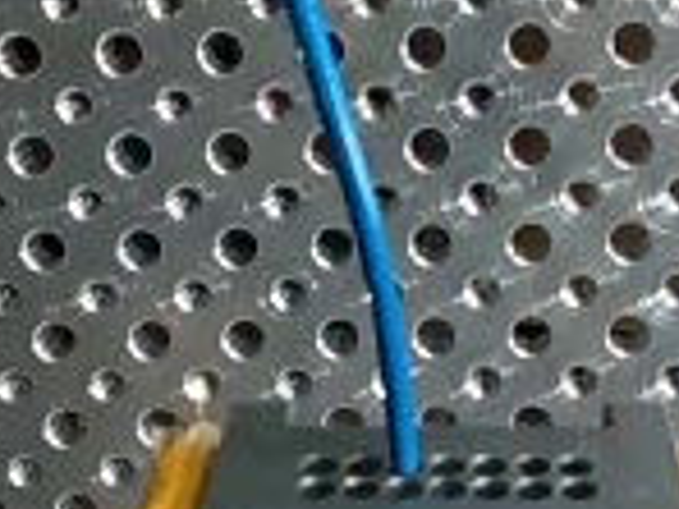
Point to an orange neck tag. not found
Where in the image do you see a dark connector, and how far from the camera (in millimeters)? 451,502, 112 millimetres
